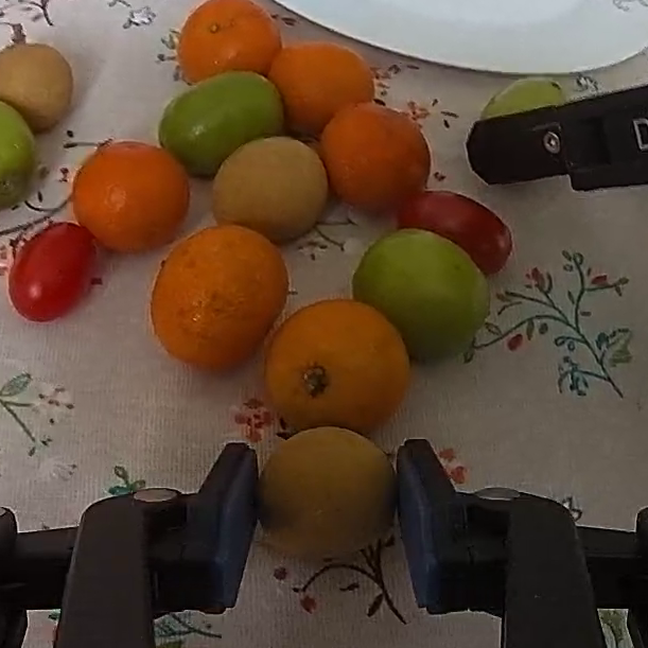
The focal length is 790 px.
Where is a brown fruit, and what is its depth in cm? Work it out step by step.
Position in the image: (325, 492)
Edge pixels: (323, 428), (332, 556)
Apparent size = sqrt((332 - 323)^2 + (556 - 428)^2) = 128 px
Real size ≈ 2.4 cm
Depth = focal length * real size / apparent size = 790 * 2.4 / 128 = 14.8 cm
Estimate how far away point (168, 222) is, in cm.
19.8
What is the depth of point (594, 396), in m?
0.198
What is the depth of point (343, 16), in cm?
26.3
